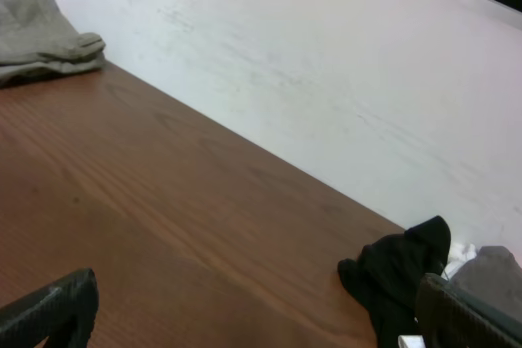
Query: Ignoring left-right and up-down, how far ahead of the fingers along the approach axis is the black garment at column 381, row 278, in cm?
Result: 23.5 cm.
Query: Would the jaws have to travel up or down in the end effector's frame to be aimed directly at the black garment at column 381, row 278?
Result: Down.
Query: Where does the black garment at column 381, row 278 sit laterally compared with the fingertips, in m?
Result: Right 0.149 m.
